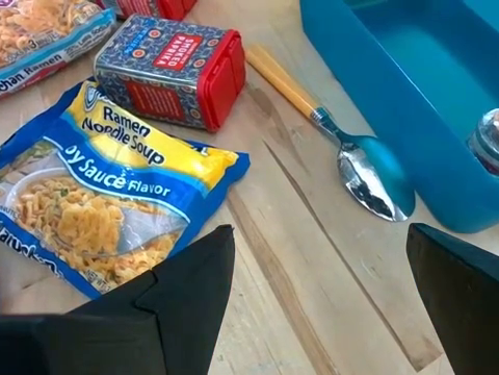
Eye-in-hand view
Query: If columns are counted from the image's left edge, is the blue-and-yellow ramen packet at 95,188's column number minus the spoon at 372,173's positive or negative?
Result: Negative.
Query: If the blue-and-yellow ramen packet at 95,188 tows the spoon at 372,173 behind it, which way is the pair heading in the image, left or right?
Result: Left.
